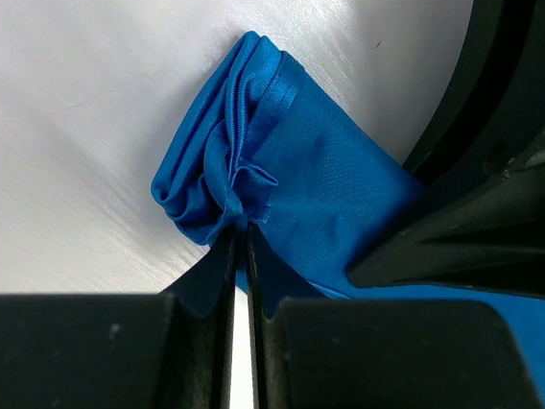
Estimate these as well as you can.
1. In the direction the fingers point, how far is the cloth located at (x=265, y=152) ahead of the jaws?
1.5 cm
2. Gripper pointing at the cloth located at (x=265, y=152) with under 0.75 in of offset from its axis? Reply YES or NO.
NO
